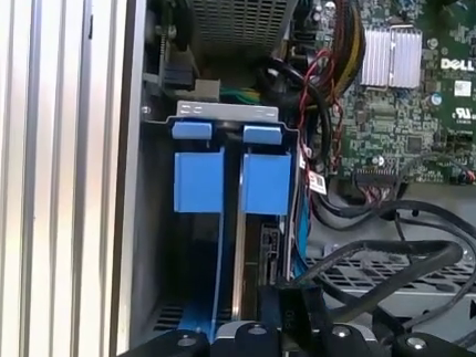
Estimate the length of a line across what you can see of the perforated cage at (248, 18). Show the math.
Actual size: about 4.9 cm
Edges: (193, 14), (288, 21)
Size in pixels = sqrt((288 - 193)^2 + (21 - 14)^2) = 95 px
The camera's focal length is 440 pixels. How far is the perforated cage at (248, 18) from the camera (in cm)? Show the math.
Depth = focal length * actual size / size in pixels = 440 * 4.9 / 95 = 22.7 cm
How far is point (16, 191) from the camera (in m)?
0.34
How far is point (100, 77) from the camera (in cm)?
34.1
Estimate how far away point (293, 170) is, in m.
0.19
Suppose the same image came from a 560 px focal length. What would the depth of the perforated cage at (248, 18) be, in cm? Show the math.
Depth = focal length * actual size / size in pixels = 560 * 4.9 / 95 = 28.9 cm
